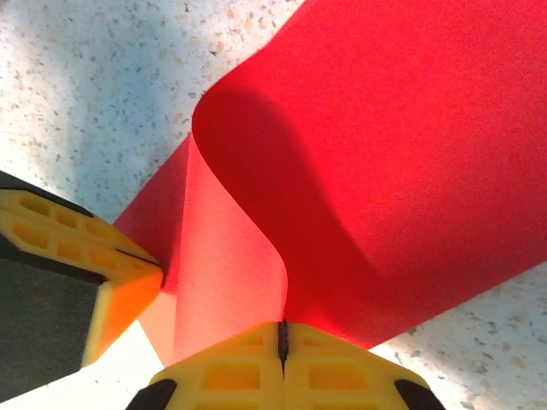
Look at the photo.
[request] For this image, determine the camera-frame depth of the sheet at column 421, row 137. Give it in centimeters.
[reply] Its depth is about 9.1 centimeters.
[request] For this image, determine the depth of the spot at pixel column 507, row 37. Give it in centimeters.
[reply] Its depth is about 8.2 centimeters.
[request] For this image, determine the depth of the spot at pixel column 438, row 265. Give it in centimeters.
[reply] Its depth is about 9.3 centimeters.
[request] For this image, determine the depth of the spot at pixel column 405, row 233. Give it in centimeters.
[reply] Its depth is about 9.5 centimeters.
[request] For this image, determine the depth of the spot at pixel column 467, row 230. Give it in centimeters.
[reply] Its depth is about 8.8 centimeters.
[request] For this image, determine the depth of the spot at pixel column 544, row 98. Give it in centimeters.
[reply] Its depth is about 7.9 centimeters.
